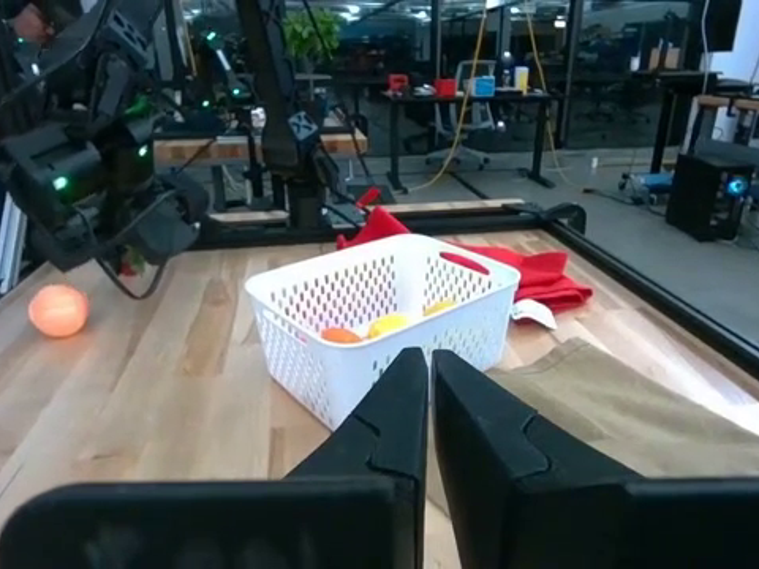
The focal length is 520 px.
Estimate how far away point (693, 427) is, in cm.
34.8
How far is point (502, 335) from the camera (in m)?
0.429
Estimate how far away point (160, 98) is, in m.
0.500
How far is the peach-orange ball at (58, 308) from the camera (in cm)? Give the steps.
Actual size ≈ 5.3 cm
Opposite edges: (58, 283), (58, 337)
Apparent size = 337 − 283 = 54 px
Depth = focal length × actual size ÷ apparent size = 520 × 5.3 ÷ 54 = 51.0 cm
